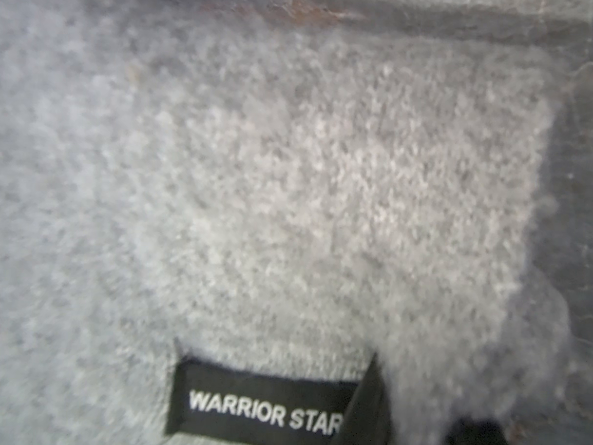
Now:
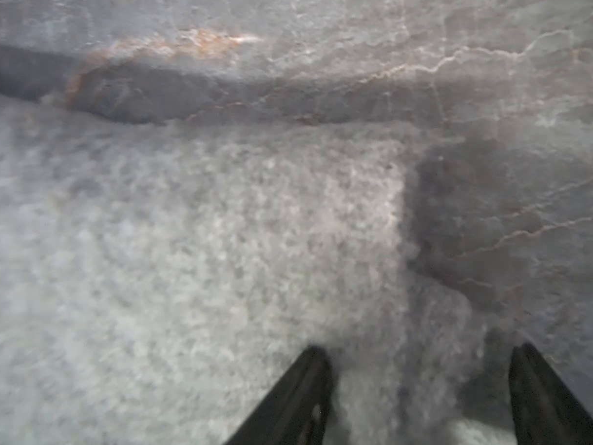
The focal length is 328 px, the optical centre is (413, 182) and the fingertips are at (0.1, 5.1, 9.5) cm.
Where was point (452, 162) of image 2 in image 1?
[584, 182]
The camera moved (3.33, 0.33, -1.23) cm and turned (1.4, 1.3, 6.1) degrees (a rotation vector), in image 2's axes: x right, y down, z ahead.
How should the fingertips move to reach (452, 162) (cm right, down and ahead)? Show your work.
Same point in image 1: (584, 182)
Lens distortion: small
With the camera's turn undone = (584, 182) rotated by (-1.4, -1.3, -6.1) degrees = (574, 172)
Disparity in x = 574 − 452 = 122 px
Pixels from centre = 574 − 413 = 161 px
Depth = (focal length × move right − pixels from centre × move ahead) ÷ disparity = (328 × 3.33 − 161 × (-1.23)) ÷ 122 = (1092.24 − (-198.03)) ÷ 122 = 1290.27 ÷ 122 = 10.6 cm
Right of the camera = (x − centre x) × depth ÷ focal length = (452 − 413) × 10.6 ÷ 328 = 1.3 cm
Down from the camera = (y − centre y) × depth ÷ focal length = (162 − 182) × 10.6 ÷ 328 = -0.6 cm
Offset = (right, down, depth) − fingertips = (1.3, -0.6, 10.6) − (0.1, 5.1, 9.5) = (1.2, -5.7, 1.1) cm
Is that point where the fingertips would close? no
